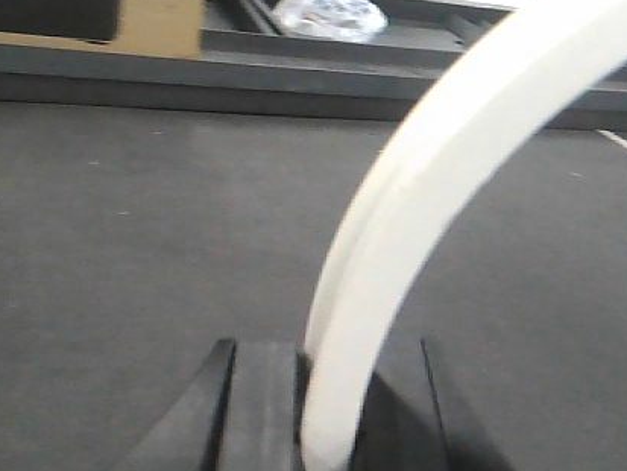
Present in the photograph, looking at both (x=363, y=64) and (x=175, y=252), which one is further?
(x=363, y=64)

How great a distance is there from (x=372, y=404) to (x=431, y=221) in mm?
24

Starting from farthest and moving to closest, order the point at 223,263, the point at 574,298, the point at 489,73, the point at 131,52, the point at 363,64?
the point at 363,64 → the point at 131,52 → the point at 574,298 → the point at 223,263 → the point at 489,73

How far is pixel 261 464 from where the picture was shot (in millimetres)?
89

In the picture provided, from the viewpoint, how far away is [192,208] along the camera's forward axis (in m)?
0.824

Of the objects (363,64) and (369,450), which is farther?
(363,64)

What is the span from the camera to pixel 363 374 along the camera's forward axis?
94mm

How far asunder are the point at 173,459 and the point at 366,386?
0.084 feet

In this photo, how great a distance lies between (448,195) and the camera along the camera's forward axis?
9.0 centimetres

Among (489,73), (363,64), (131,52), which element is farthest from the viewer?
(363,64)

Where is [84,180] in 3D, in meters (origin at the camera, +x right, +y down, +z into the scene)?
(-0.256, -0.062, 0.833)

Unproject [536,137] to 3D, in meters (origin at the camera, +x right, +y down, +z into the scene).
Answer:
(0.367, -0.161, 1.223)

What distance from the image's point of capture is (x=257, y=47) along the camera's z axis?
51.66 inches

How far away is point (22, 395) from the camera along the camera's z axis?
1.811 feet

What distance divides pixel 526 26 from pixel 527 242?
0.849 meters

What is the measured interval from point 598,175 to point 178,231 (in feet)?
2.233

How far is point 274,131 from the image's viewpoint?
1.044 meters

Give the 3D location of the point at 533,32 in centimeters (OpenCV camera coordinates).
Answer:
(2.6, -2.4, 8.7)

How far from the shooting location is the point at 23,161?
84.7cm

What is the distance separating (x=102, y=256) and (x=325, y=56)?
0.780m

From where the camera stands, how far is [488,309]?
2.510 ft

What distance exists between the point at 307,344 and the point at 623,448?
1.949 feet

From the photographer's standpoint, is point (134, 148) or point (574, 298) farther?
point (134, 148)
